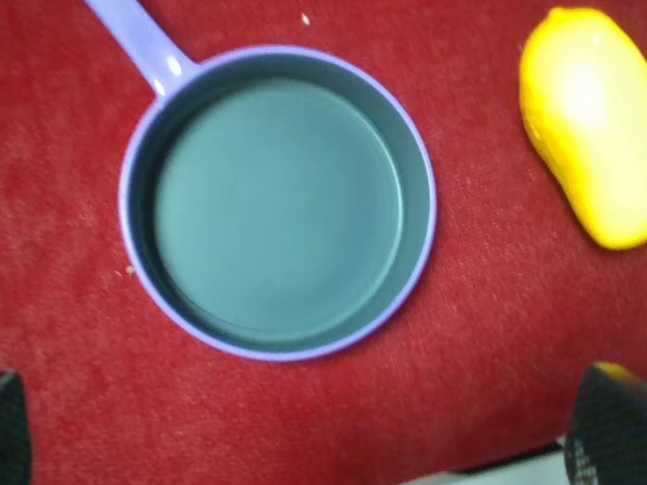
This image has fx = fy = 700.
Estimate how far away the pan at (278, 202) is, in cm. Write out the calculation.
Actual size: about 13.3 cm
Edge pixels: (121, 174), (399, 104)
Size in pixels = sqrt((399 - 121)^2 + (174 - 104)^2) = 287 px
Distance from the camera = focal length * actual size / size in pixels = 700 * 13.3 / 287 = 32.4 cm
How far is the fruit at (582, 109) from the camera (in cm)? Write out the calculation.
Actual size: about 10.6 cm
Edge pixels: (582, 8), (582, 225)
Size in pixels = 225 - 8 = 217 px
Distance from the camera = focal length * actual size / size in pixels = 700 * 10.6 / 217 = 34.2 cm
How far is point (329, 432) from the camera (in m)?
0.358
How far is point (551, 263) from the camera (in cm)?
37.7
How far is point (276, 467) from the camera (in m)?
0.353
